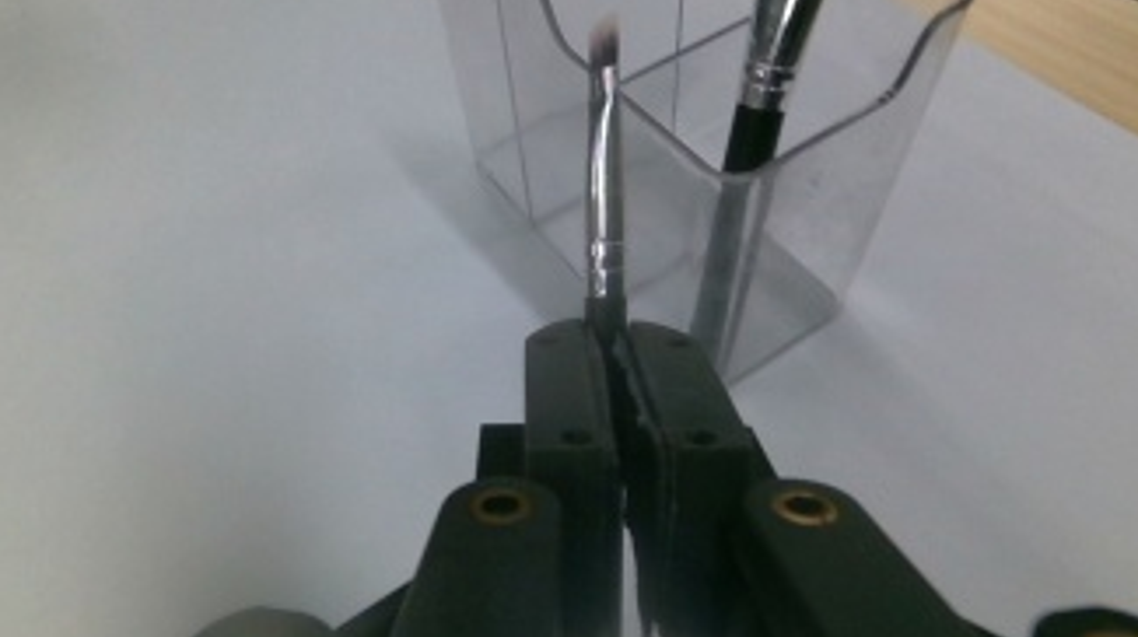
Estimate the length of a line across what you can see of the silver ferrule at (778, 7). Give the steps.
Actual size ~ 1.2 cm
Edge pixels: (756, 0), (809, 17)
Size in pixels = sqrt((809 - 756)**2 + (17 - 0)**2) = 56 px
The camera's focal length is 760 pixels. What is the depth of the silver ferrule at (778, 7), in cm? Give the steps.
Distance from the camera = focal length * actual size / size in pixels = 760 * 1.2 / 56 = 16.3 cm
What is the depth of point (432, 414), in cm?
21.6
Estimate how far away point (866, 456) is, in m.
0.197
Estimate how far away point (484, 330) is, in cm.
23.1
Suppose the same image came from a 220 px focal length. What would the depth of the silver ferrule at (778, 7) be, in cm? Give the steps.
Distance from the camera = focal length * actual size / size in pixels = 220 * 1.2 / 56 = 4.7 cm
